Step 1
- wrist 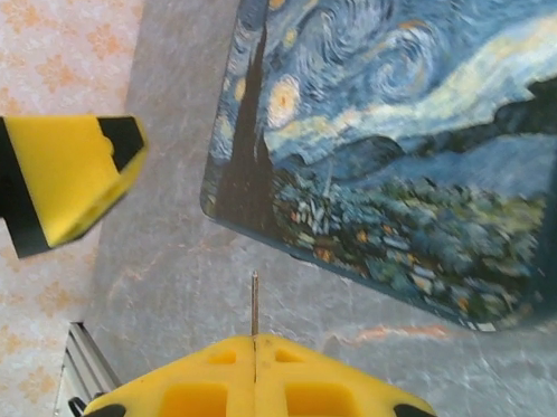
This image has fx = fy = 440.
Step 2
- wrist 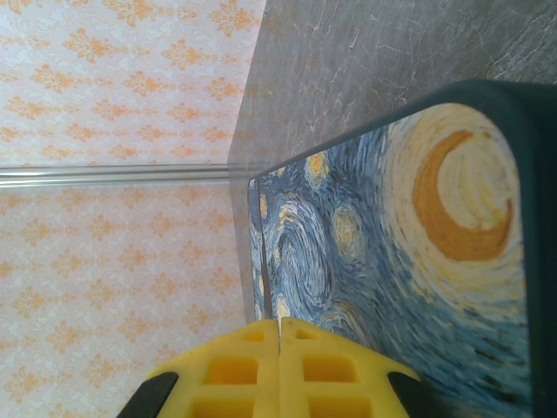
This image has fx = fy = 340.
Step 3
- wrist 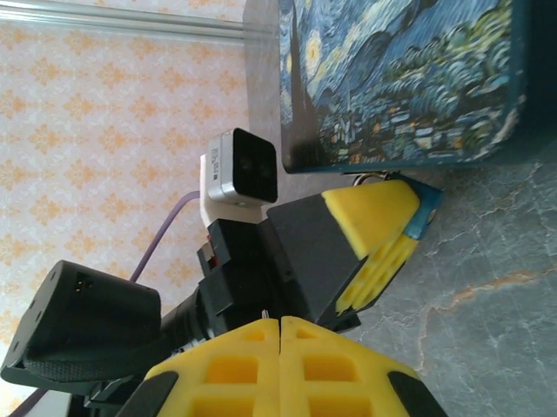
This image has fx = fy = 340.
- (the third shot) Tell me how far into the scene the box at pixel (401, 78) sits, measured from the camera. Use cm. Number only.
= 11
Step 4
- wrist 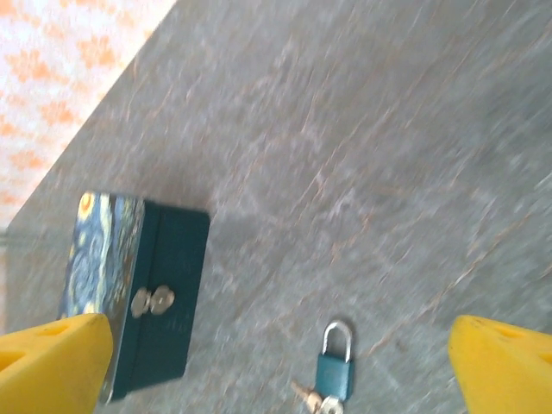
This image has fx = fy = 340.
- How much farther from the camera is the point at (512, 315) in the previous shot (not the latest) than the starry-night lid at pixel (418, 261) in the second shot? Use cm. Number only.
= 9
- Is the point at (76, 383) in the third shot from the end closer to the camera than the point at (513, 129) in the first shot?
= no
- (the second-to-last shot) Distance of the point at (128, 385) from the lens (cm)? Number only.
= 21
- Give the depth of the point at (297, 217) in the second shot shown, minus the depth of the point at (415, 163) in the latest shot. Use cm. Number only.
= -10
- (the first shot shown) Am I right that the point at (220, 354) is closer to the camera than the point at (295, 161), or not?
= yes
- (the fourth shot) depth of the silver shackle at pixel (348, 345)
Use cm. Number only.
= 23
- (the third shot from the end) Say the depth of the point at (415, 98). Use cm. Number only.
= 17
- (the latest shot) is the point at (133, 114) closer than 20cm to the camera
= no
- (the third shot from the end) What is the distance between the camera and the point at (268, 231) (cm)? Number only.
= 16
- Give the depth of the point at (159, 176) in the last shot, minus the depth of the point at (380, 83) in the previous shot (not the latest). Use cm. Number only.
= 29
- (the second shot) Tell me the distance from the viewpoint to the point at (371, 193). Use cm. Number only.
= 8
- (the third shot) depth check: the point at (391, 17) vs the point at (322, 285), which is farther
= point at (322, 285)
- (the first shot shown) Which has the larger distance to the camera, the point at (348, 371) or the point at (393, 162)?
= point at (393, 162)
